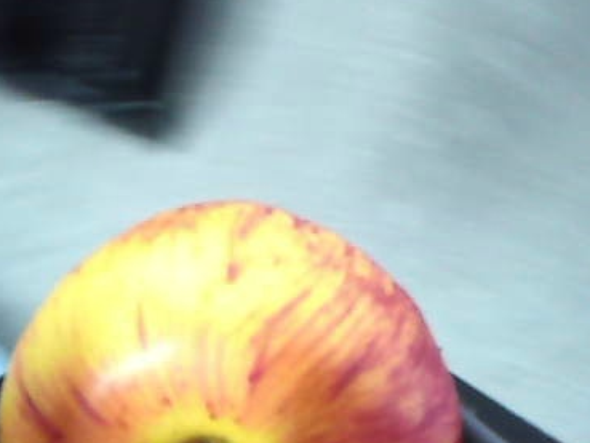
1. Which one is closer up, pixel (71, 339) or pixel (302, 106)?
pixel (71, 339)
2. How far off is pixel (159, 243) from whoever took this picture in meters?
0.10 m
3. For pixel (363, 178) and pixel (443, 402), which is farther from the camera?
pixel (363, 178)
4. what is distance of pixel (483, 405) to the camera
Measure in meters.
0.12 m
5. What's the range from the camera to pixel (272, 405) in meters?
0.09 m
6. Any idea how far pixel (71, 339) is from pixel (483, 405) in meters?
0.07 m
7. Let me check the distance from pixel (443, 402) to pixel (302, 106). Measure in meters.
0.24 m
